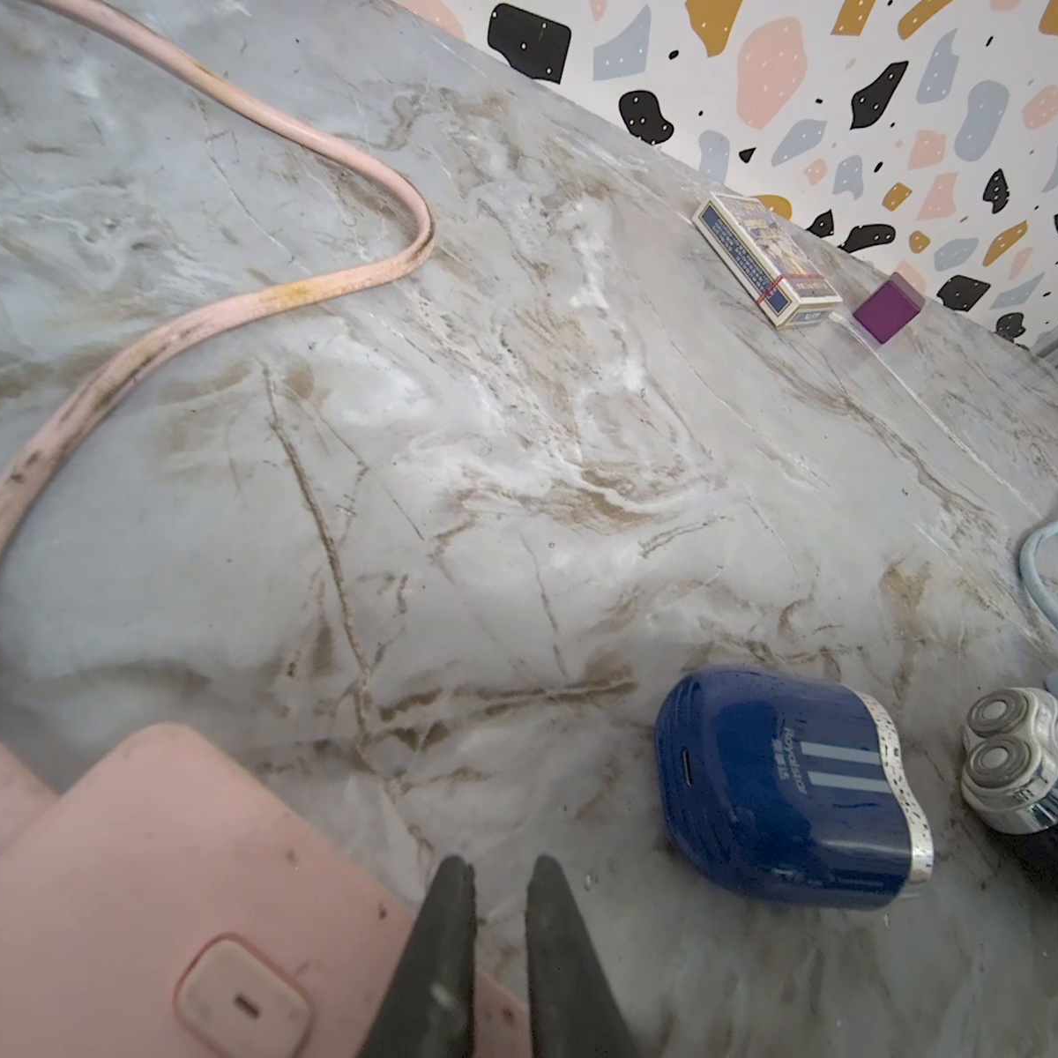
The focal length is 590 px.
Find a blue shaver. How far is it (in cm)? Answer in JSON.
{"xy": [791, 787], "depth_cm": 13.9}
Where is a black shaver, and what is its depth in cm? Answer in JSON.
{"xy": [1055, 805], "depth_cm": 19.4}
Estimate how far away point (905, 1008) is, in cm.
16.3
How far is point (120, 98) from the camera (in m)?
0.193
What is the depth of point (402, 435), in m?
0.179
